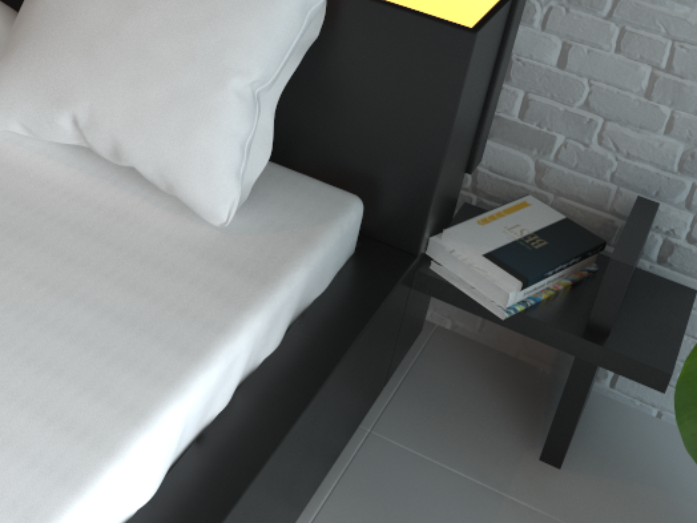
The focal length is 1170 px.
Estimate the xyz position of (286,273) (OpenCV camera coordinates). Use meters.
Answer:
(-0.09, 0.02, 1.81)

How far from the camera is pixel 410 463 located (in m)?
2.18

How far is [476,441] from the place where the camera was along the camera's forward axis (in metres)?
2.27

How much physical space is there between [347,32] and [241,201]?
338 millimetres

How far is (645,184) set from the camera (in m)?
2.21

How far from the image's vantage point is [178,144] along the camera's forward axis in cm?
181

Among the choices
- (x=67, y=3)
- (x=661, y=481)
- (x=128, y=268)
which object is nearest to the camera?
(x=128, y=268)

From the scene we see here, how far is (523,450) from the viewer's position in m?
2.27

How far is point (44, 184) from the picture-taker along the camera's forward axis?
1.88 meters

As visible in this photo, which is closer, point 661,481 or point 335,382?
point 335,382

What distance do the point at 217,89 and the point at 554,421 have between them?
880mm

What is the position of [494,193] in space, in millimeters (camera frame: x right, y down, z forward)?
(282, -135, 2340)

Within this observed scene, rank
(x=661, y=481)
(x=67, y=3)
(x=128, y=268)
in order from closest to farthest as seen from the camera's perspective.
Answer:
1. (x=128, y=268)
2. (x=67, y=3)
3. (x=661, y=481)

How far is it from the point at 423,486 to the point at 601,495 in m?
0.33

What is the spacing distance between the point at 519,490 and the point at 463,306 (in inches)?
13.3

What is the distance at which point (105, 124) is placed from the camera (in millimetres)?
1835

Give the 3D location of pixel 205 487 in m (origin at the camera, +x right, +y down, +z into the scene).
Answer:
(-0.19, 0.29, 1.57)

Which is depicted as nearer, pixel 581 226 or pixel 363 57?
pixel 363 57

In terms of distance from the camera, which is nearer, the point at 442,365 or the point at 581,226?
the point at 581,226

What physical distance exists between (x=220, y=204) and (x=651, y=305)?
2.71ft

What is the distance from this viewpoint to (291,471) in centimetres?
180

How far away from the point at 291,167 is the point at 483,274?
0.39m

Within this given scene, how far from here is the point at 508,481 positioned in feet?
7.22
